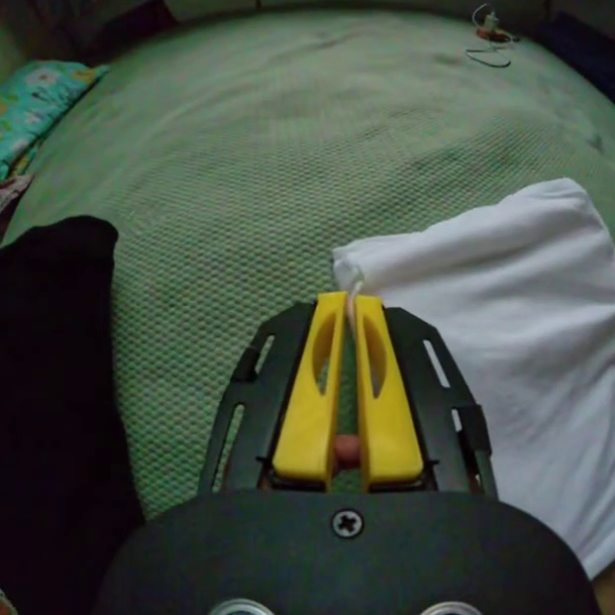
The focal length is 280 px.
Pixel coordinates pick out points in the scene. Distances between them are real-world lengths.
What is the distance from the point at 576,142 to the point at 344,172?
1.716 feet

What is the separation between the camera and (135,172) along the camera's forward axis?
0.35 metres

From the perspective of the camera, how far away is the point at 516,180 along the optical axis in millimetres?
290

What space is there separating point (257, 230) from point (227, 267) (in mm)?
50

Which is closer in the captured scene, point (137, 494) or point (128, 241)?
point (137, 494)

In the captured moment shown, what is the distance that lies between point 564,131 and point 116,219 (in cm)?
80.9

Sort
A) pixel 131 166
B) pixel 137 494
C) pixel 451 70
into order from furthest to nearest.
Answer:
pixel 451 70
pixel 131 166
pixel 137 494

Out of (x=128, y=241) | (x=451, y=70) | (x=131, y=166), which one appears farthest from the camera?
(x=451, y=70)

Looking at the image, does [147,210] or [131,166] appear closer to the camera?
[147,210]

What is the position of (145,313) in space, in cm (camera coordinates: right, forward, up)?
(-16.4, 25.9, -0.5)

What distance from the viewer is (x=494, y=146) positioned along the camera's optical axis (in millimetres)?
314

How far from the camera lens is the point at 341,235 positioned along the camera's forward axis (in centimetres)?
27.1

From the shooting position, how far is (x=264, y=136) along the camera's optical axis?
34.4cm

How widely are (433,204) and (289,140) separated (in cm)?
20.6

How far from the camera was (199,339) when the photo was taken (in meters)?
0.25

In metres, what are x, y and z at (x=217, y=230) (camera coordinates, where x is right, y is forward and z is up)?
(-0.097, 0.285, 0.081)

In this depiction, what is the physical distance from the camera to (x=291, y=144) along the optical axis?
0.33 meters

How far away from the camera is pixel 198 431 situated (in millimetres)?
220

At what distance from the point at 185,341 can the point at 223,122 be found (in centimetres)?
33.5

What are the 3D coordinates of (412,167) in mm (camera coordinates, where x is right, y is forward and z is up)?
(123, 299, 172)

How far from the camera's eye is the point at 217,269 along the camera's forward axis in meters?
0.27

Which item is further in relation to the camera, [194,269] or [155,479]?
[194,269]

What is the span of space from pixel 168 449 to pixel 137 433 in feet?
0.12
